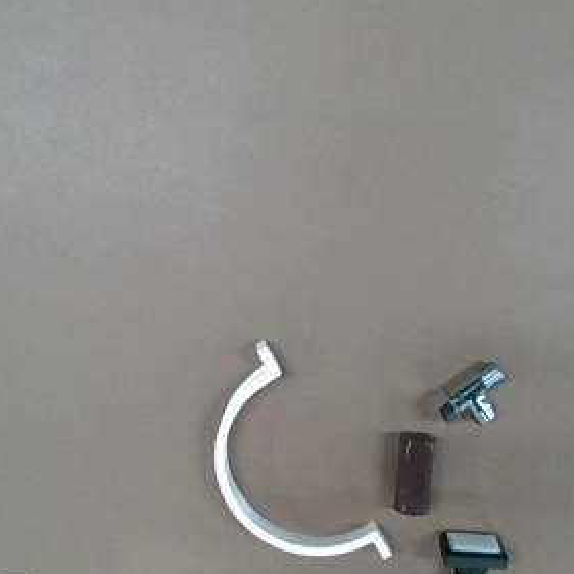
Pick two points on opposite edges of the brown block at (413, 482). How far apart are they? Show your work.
True span ≈ 6.6 cm
Endpoints: (412, 515), (417, 434)
Span in pixels = √((417 - 412)² + (515 - 434)²) = 81 px
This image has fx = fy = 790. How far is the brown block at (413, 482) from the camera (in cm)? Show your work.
Depth = focal length · true span / span in pixels = 790 · 6.6 / 81 = 64.4 cm
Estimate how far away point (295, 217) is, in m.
0.614
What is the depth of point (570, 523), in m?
0.660
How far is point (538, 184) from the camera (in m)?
0.617
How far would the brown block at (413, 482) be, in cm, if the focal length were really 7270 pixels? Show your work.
Depth = focal length · true span / span in pixels = 7270 · 6.6 / 81 = 592.4 cm
